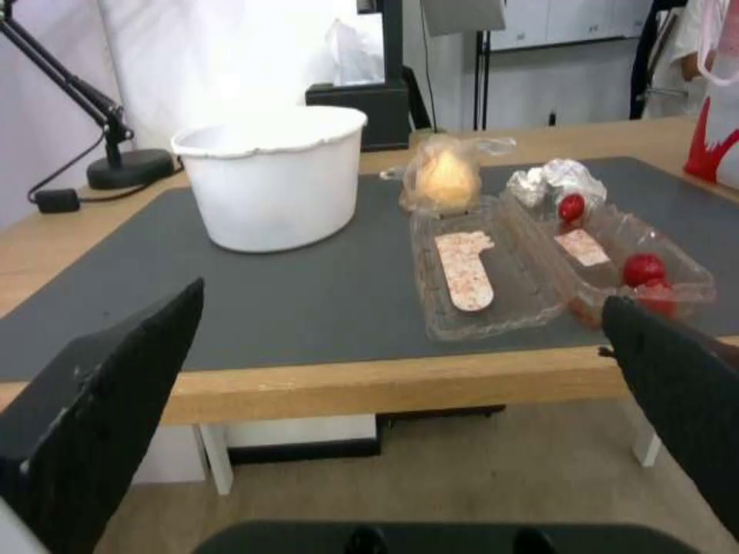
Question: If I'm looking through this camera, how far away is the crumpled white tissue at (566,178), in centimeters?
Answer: 46.2cm.

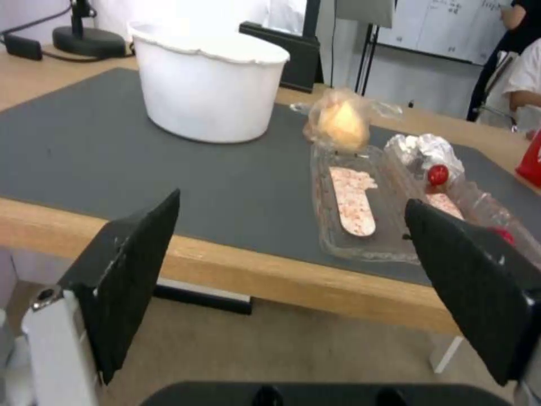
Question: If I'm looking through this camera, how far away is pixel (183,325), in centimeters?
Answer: 112.0cm.

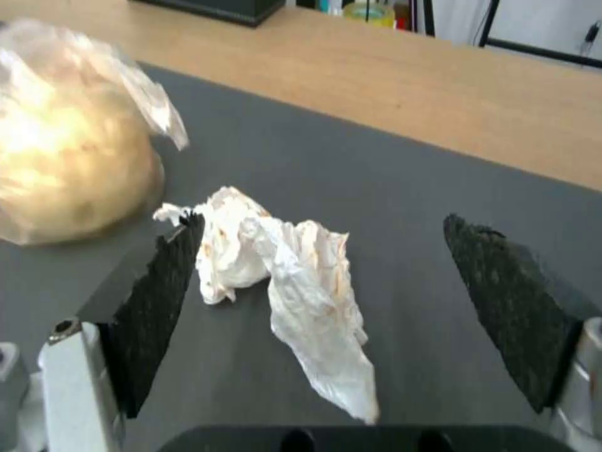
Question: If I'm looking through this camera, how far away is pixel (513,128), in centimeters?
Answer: 30.1cm.

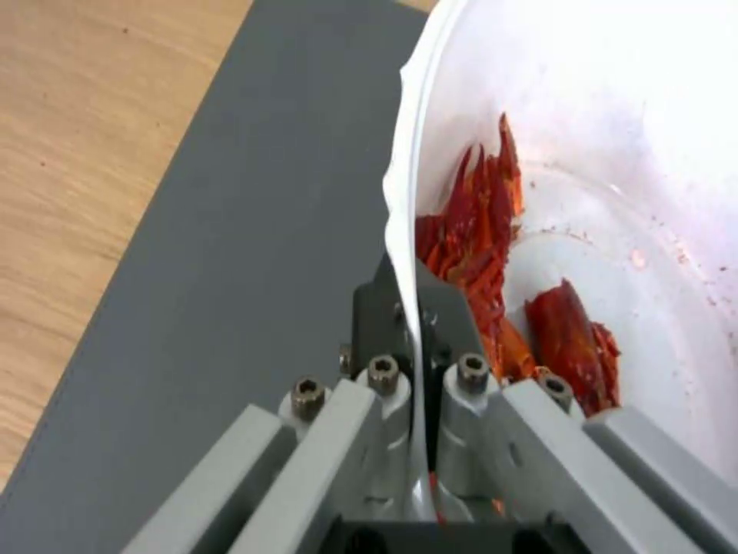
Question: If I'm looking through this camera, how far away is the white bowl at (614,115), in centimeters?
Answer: 20.8cm.

